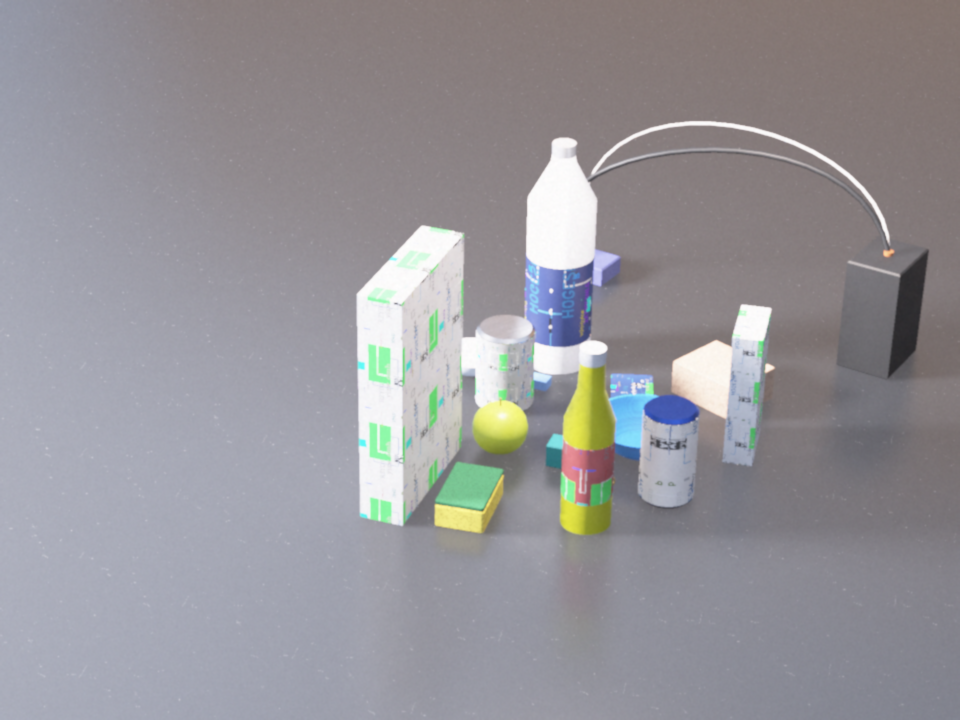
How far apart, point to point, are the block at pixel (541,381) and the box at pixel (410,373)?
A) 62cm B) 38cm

B

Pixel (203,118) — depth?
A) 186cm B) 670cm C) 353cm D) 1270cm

C

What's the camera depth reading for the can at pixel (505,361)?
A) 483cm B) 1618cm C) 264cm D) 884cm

C

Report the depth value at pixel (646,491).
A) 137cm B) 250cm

B

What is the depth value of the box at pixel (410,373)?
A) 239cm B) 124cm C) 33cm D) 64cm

A

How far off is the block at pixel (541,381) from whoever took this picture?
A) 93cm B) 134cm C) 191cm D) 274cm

D

